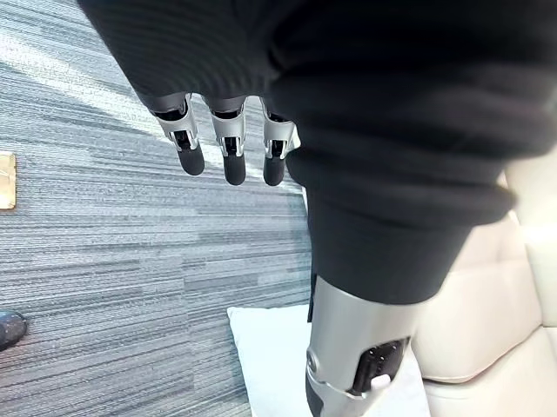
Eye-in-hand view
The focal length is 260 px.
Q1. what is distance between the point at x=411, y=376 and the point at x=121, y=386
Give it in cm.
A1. About 54 centimeters.

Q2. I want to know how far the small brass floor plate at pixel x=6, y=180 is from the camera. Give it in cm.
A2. About 46 centimeters.

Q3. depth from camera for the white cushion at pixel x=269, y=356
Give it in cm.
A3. About 60 centimeters.

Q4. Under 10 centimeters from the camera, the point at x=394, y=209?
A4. Yes.

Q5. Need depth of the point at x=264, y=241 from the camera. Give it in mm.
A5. About 687 millimeters.

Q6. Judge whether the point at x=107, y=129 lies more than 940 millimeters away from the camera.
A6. No.

